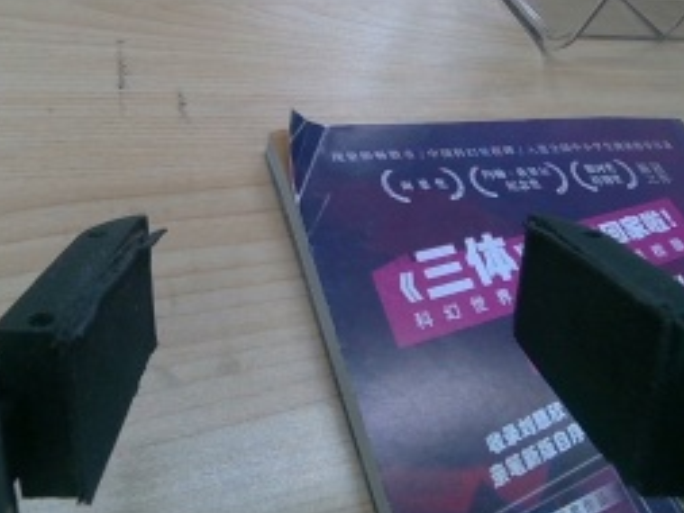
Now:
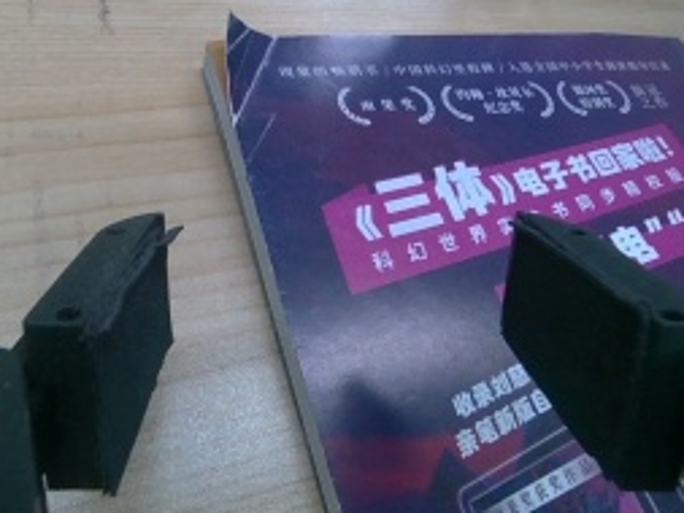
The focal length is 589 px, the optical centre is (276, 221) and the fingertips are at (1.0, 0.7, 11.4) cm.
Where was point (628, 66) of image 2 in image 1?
[634, 146]
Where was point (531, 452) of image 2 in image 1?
[554, 484]
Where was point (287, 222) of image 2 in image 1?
[344, 286]
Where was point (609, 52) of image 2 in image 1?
[617, 134]
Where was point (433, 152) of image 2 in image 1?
[464, 225]
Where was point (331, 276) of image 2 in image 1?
[381, 332]
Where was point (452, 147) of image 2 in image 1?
[480, 220]
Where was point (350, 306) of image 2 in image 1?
[397, 358]
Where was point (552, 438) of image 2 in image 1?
[572, 473]
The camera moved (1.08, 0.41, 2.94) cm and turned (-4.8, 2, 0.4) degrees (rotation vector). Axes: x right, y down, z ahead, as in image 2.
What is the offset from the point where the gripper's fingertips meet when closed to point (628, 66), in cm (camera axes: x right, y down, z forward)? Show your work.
Same point in image 1: (634, 146)
Lens distortion: small
Corrected for the turn = (634, 146) rotated by (4.8, -2, -0.4) degrees = (611, 95)
Disparity in y = 95 - 66 = 29 px
Pixels from centre = 95 - 221 = -126 px
Depth = (focal length * move down - pixels from centre * move ahead) / disparity = (589 * 0.41 - (-126) * 2.94) / 29 = (241.49 - (-370.44)) / 29 = 611.93 / 29 = 21.1 cm
Right of the camera ≈ 12.8 cm
Down from the camera ≈ -5.7 cm
Offset = (right, down, depth) - fingertips = (12.8, -5.7, 21.1) - (1.0, 0.7, 11.4) = (11.8, -6.4, 9.7) cm
Would closing now pinch that exact spot? no
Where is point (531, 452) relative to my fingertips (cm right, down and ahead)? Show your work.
Same point in image 1: (554, 484)
Lens distortion: small
Corrected for the turn = (554, 484) rotated by (4.8, -2, -0.4) degrees = (522, 422)
Disparity in y = 422 - 452 = -30 px
Pixels from centre = 422 - 221 = 201 px
Depth = (focal length * move down - pixels from centre * move ahead) / disparity = (589 * 0.41 - 201 * 2.94) / (-30) = (241.49 - 590.94) / (-30) = -349.45 / (-30) = 11.6 cm
Right of the camera = (x - centre x) * depth / focal length = (531 - 276) * 11.6 / 589 = 5.0 cm
Down from the camera = (y - centre y) * depth / focal length = (452 - 221) * 11.6 / 589 = 4.5 cm
Offset = (right, down, depth) - fingertips = (5.0, 4.5, 11.6) - (1.0, 0.7, 11.4) = (4.0, 3.8, 0.2) cm
Would closing now pinch that exact spot? no
